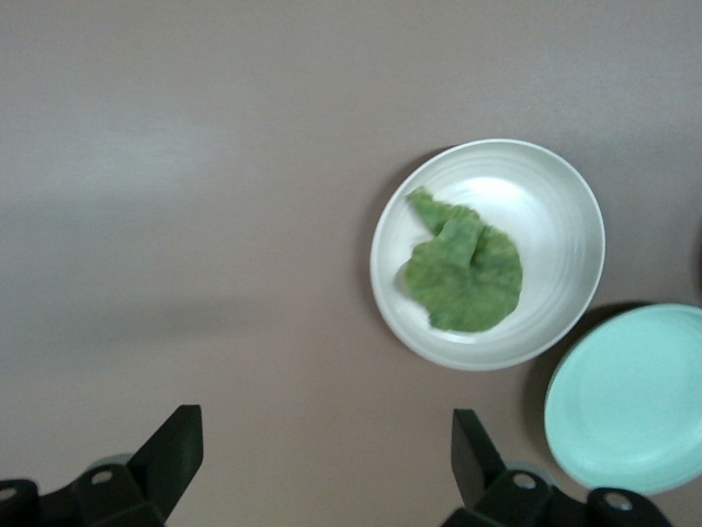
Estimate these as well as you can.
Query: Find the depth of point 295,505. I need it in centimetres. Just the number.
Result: 43.9
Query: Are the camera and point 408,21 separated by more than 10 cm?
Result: yes
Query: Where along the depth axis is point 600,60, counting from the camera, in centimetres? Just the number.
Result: 34.7
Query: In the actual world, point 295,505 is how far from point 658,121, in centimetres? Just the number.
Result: 49.8
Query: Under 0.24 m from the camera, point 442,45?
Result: no
